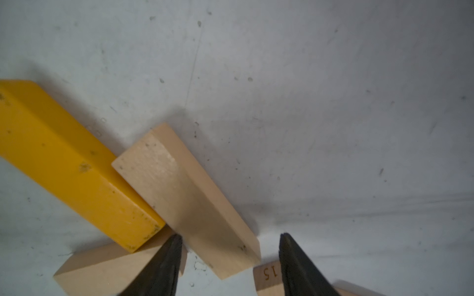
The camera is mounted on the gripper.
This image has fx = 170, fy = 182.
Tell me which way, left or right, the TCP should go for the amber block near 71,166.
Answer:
Left
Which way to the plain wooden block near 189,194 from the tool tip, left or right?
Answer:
Left
